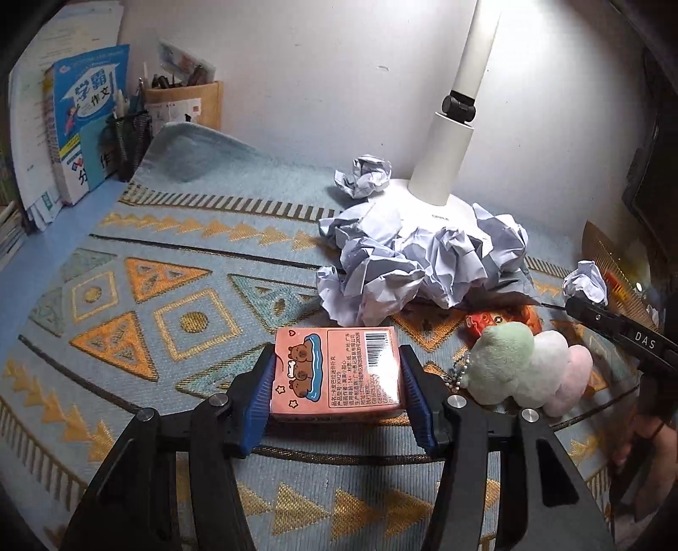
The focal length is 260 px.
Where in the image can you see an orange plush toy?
(500, 320)

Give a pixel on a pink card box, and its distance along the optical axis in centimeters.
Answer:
(337,371), 10.3 centimeters

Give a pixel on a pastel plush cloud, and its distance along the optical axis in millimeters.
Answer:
[530, 367], 113 millimeters

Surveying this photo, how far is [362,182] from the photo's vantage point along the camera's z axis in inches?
9.16

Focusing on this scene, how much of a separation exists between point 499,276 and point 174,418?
18.4 centimetres

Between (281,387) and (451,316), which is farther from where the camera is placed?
(451,316)

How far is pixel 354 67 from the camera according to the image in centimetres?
22.7

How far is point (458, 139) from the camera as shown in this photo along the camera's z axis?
210 millimetres

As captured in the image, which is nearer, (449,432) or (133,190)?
(449,432)

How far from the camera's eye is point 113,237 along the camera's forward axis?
177mm

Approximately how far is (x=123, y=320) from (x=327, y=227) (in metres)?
0.164

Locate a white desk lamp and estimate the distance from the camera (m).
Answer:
[449,140], 0.214 m

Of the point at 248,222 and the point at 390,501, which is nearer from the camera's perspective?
the point at 390,501

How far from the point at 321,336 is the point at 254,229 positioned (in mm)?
136

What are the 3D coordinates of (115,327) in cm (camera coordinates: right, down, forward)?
(-14.4, 2.9, 12.4)

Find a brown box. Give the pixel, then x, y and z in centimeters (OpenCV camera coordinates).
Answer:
[187,104], at (-15.6, -18.7, 19.2)

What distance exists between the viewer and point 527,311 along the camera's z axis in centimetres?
15.8

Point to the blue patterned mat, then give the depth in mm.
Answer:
(161, 305), 144 mm

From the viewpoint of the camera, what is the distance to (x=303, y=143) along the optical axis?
0.296m

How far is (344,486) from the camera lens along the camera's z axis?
95 millimetres

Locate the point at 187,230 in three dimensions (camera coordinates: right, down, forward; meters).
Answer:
(-0.129, -0.046, 0.198)

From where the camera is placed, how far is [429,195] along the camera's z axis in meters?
0.259

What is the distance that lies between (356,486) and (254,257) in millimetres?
163
